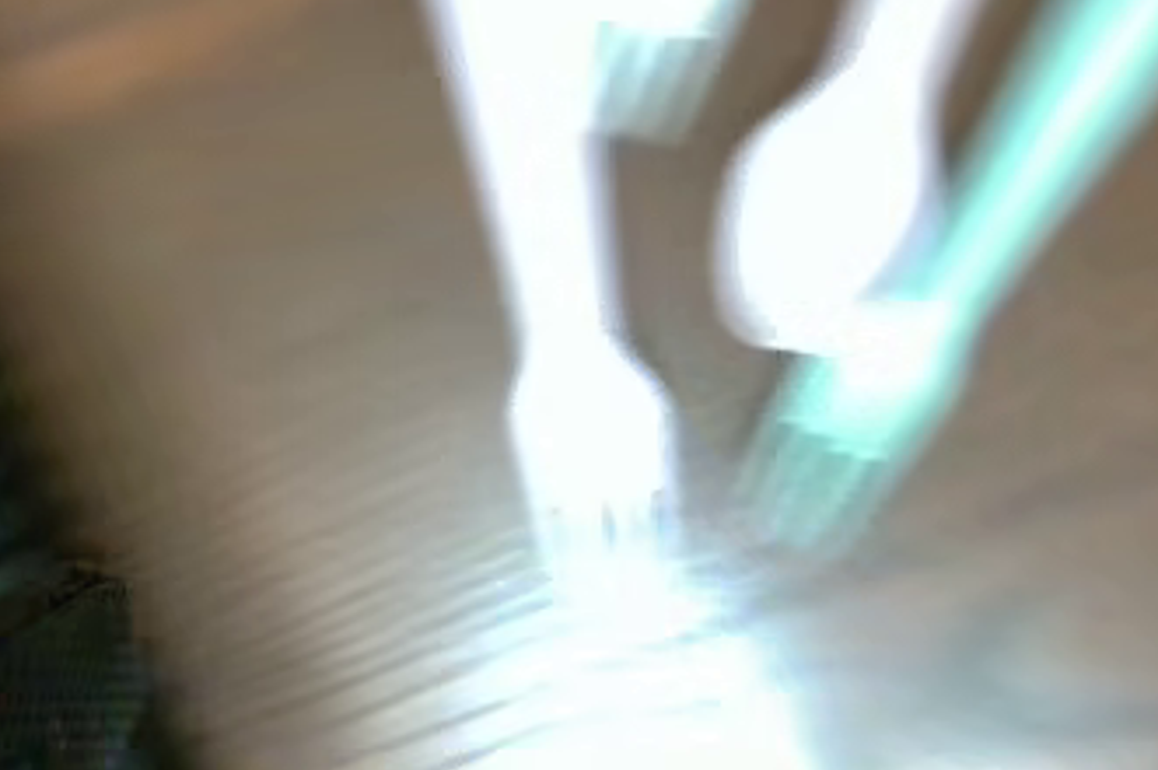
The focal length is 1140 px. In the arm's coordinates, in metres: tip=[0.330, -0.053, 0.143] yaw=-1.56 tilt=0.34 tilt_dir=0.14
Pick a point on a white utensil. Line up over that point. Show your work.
White utensil: pixel (589, 414)
Going straight down, the gripper lands at: (688, 351)
Offset right in the picture ~ -0.021 m
Offset up in the picture ~ -0.015 m
Picture right, in the arm's axes = (cos(yaw), sin(yaw)) = (cos(-1.56), sin(-1.56)) = (0.011, -1.000)
Picture up, in the arm's axes = (-sin(yaw), cos(yaw)) = (1.000, 0.011)
Move = offset right * picture right + offset up * picture up = -0.021 * (0.011, -1.000) + (-0.015) * (1.000, 0.011) = (-0.015, 0.021) m
New position = tip + move = (0.330, -0.053) + (-0.015, 0.021) = (0.315, -0.032) m
Distance to move = sqrt((-0.015)**2 + 0.021**2) = 0.026 m
Lined up to begin with (within 0.02 m)? 0.026 >= 0.02, so no
